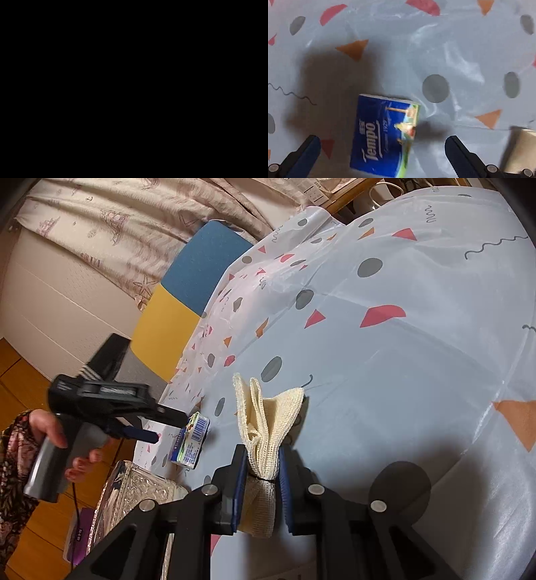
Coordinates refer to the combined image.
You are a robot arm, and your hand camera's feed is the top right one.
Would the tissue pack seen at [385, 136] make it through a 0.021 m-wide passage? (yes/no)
no

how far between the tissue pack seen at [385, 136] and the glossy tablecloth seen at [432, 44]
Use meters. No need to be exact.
0.10 m

